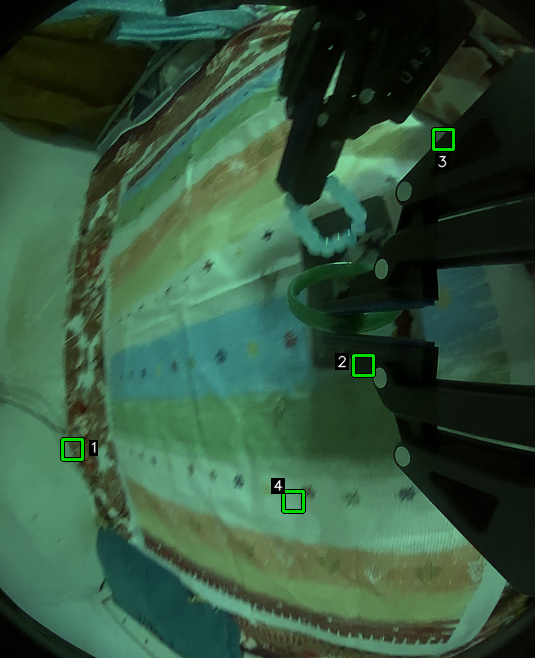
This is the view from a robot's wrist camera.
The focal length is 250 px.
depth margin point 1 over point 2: 52.7 cm
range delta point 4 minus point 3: 21.6 cm
